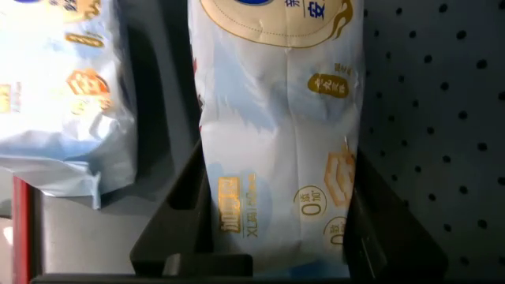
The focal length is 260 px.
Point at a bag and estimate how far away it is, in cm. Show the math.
Position in the image: (278, 47)
Opposite edges: (202, 138), (357, 138)
Size in the image = 357 - 202 = 155 px
Real size ~ 5.3 cm
Depth = focal length * real size / size in the image = 260 * 5.3 / 155 = 8.9 cm
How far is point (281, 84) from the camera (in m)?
0.08
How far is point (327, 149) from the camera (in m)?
0.08
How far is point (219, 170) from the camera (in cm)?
8.5
